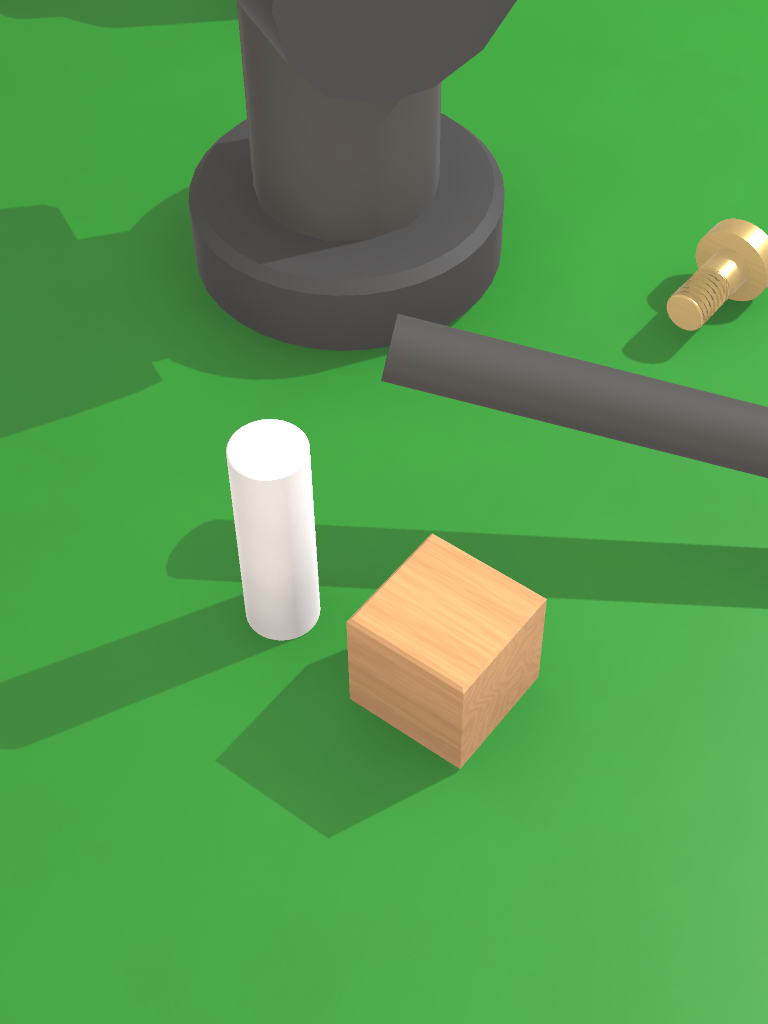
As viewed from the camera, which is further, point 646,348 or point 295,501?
point 646,348

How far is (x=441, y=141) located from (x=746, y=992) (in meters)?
0.34

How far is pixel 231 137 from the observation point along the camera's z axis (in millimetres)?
639

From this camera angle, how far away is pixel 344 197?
583 millimetres

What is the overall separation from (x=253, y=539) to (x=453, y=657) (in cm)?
7.0

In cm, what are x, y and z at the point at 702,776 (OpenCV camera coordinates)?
(9.5, 7.9, 49.0)

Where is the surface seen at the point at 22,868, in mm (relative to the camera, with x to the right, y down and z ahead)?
(-104, 103, 473)

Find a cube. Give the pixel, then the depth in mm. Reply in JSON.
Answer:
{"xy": [445, 649], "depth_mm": 470}

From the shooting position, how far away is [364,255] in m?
0.59

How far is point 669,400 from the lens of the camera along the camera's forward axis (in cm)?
51.0

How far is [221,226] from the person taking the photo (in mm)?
604

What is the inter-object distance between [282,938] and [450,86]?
1.330 feet

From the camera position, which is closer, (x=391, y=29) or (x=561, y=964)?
(x=561, y=964)

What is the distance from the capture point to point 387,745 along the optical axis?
1.636 feet

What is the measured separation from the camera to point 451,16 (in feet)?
1.72

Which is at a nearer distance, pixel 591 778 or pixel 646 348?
pixel 591 778

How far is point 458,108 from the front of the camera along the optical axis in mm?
707

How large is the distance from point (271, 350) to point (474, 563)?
0.520 ft
